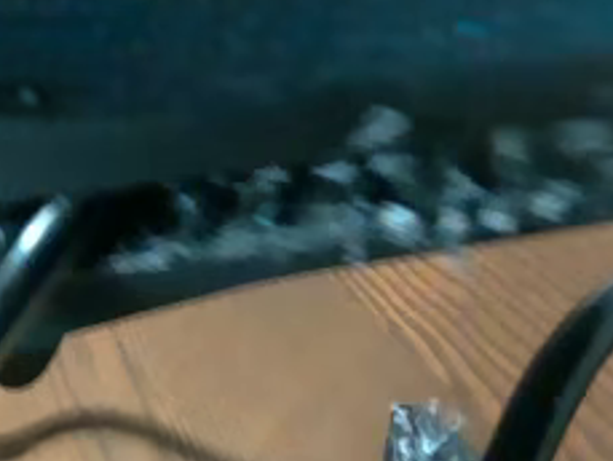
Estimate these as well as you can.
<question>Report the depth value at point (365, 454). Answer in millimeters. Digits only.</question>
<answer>580</answer>
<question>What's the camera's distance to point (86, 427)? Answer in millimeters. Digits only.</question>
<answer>789</answer>
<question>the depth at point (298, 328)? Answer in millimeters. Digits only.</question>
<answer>697</answer>
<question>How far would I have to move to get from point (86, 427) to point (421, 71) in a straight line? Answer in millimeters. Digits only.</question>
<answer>793</answer>
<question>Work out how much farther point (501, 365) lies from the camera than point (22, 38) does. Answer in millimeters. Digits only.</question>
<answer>510</answer>
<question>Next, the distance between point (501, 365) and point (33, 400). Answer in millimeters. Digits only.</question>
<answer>518</answer>
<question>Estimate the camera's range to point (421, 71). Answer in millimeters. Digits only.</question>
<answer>48</answer>
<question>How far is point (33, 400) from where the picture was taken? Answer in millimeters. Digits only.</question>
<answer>878</answer>
